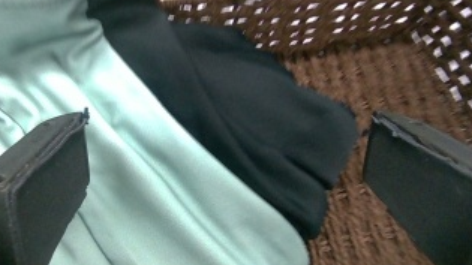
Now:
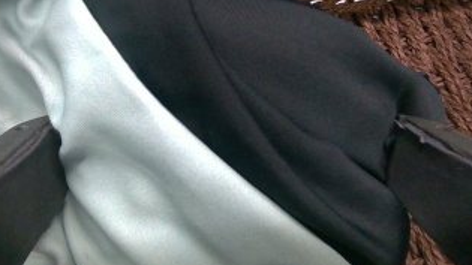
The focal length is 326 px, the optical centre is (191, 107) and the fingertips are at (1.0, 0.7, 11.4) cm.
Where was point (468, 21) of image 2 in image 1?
[386, 58]
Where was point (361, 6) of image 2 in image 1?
[309, 46]
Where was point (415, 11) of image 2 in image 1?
[349, 49]
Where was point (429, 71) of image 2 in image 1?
[357, 96]
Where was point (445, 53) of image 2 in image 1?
[369, 82]
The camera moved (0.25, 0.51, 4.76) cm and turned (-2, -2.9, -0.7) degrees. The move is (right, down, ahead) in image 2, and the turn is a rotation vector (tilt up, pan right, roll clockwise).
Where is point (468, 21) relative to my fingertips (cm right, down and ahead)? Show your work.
In image 1: (386, 58)
Lens distortion: small
With the camera's turn undone = (386, 58) rotated by (2, 2.9, 0.7) degrees = (411, 47)
Parallax in x = 411 - 468 = -57 px
Pixels from centre = 411 - 191 = 220 px
Depth = (focal length * move right - pixels from centre * move ahead) / parallax = (326 * 0.25 - 220 * 4.76) / (-57) = (81.5 - 1047.2) / (-57) = -965.7 / (-57) = 16.9 cm
Right of the camera: about 14.5 cm
Down from the camera: about -4.5 cm
Offset = (right, down, depth) - fingertips = (14.5, -4.5, 16.9) - (1.0, 0.7, 11.4) = (13.5, -5.2, 5.5) cm
If I closed now, would that point be between the fingertips? no
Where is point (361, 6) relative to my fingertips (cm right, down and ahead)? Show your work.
In image 1: (309, 46)
Lens distortion: small
With the camera's turn undone = (309, 46) rotated by (2, 2.9, 0.7) degrees = (330, 34)
Parallax in x = 330 - 361 = -31 px
Pixels from centre = 330 - 191 = 139 px
Depth = (focal length * move right - pixels from centre * move ahead) / parallax = (326 * 0.25 - 139 * 4.76) / (-31) = (81.5 - 661.64) / (-31) = -580.14 / (-31) = 18.7 cm
Right of the camera: about 9.9 cm
Down from the camera: about -5.9 cm
Offset = (right, down, depth) - fingertips = (9.9, -5.9, 18.7) - (1.0, 0.7, 11.4) = (8.9, -6.6, 7.3) cm
If I closed now, would that point be between the fingertips? no
